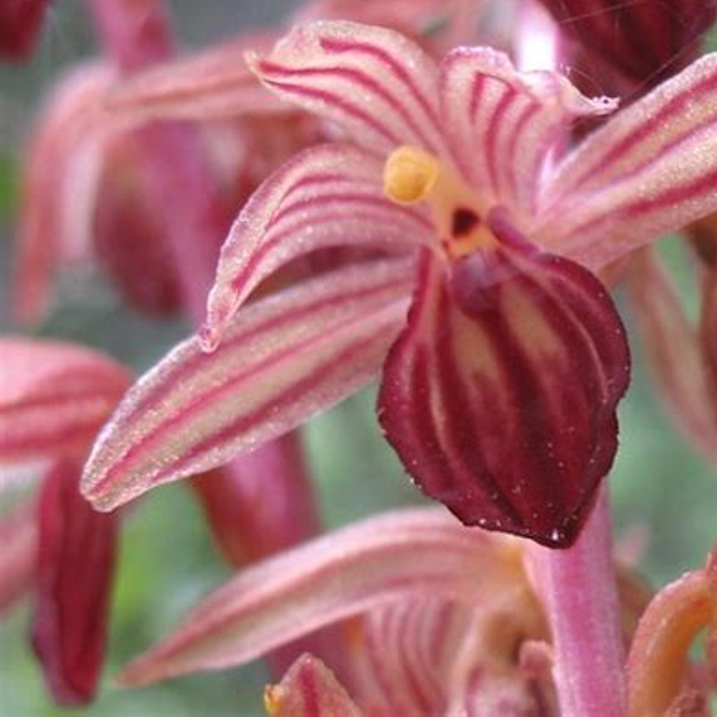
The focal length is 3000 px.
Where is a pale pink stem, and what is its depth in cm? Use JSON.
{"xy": [588, 555], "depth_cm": 9.9}
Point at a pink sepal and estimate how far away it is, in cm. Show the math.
Pixel: (249, 378)
Endpoints: (83, 485), (408, 279)
Apparent size = √((408 − 83)² + (485 − 279)²) = 385 px
Physical size ≈ 1.3 cm
Depth = focal length × physical size ÷ apparent size = 3000 × 1.3 ÷ 385 = 10.1 cm
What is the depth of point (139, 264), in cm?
14.2
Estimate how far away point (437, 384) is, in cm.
9.6
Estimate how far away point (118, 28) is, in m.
0.13
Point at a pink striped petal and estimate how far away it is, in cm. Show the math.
Pixel: (332, 588)
Endpoints: (126, 669), (505, 540)
Apparent size = √((505 − 126)² + (669 − 540)²) = 400 px
Physical size ≈ 1.4 cm
Depth = focal length × physical size ÷ apparent size = 3000 × 1.4 ÷ 400 = 10.5 cm
